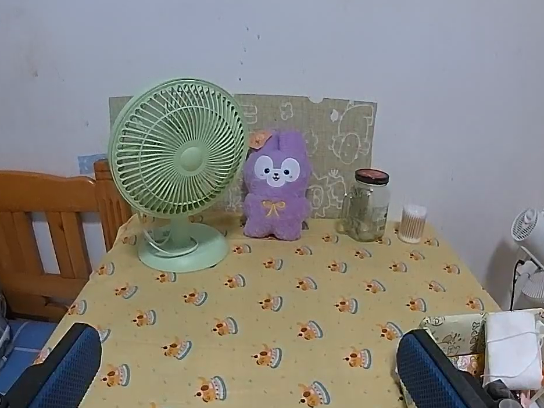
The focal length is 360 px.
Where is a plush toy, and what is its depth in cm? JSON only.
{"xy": [277, 190], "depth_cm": 70.0}
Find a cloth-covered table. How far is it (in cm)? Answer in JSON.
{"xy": [271, 342], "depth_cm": 45.6}
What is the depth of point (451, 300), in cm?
52.4
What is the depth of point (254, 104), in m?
0.732
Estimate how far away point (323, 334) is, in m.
0.469
